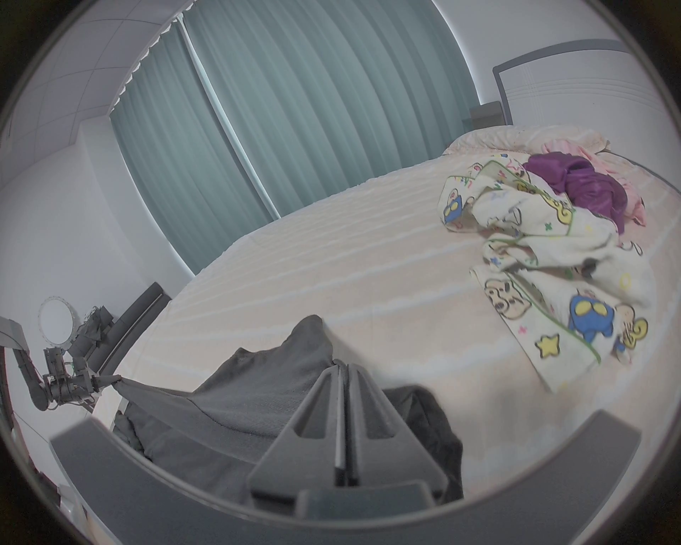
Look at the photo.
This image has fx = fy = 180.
Query: Say which is more distant from the camera: the spot at pixel (309, 160) or the spot at pixel (404, 273).
Result: The spot at pixel (309, 160).
Query: camera to the spot at pixel (187, 236) distance pls
Result: About 1686 mm.
Query: Which of the spot at pixel (293, 328) and the spot at pixel (341, 259) is at the greater distance from the camera?
Result: The spot at pixel (341, 259).
Query: Which is farther out, the spot at pixel (283, 237) or the spot at pixel (480, 206)?
Result: The spot at pixel (283, 237).
